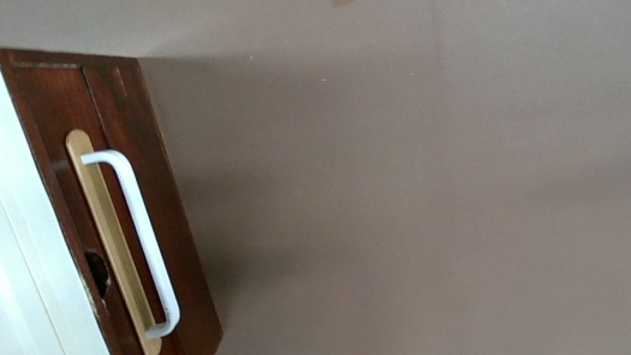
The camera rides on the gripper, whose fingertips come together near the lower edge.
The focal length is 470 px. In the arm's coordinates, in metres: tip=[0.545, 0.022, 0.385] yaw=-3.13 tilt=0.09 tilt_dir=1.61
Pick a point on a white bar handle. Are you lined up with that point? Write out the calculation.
White bar handle: pixel (113, 158)
Spot straight below the gripper: (342, 155)
Error right in the picture ≈ -0.180 m
Error up in the picture ≈ 0.028 m
Picture right, in the arm's axes = (cos(yaw), sin(yaw)) = (cos(-3.13), sin(-3.13)) = (-1.000, -0.012)
Picture up, in the arm's axes = (-sin(yaw), cos(yaw)) = (0.012, -1.000)
Move = error right · picture right + error up · picture up = -0.180 · (-1.000, -0.012) + 0.028 · (0.012, -1.000) = (0.180, -0.026) m
Target = tip + move = (0.545, 0.022) + (0.180, -0.026) = (0.725, -0.004) m
Length of the move = √(0.180² + (-0.026)²) = 0.182 m
Lined up (within 0.02 m)? 0.182 ≥ 0.02, so no
